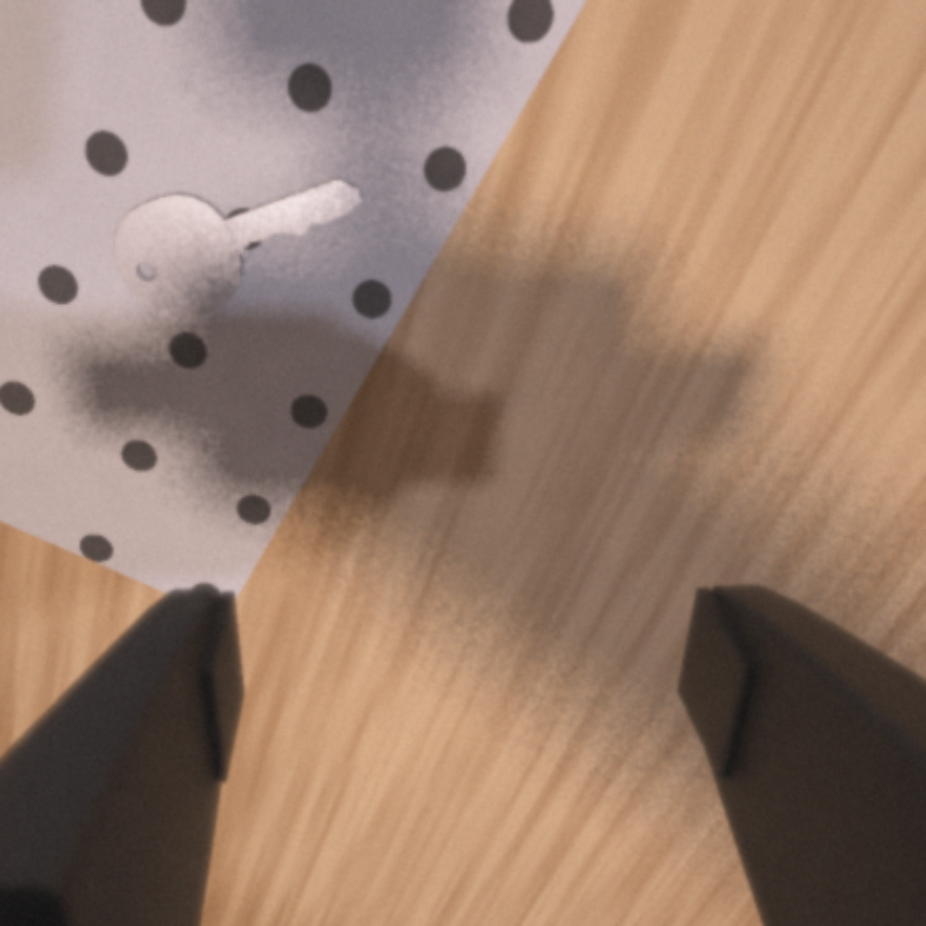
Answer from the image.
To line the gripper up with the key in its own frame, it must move 3.2 centimeters up.
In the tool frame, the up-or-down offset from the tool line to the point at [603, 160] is 4.7 centimeters up.
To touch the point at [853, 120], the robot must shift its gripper 7.8 centimeters to the right, 5.4 centimeters up and 8.9 centimeters forward.
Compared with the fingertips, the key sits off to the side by 4.4 centimeters to the left.
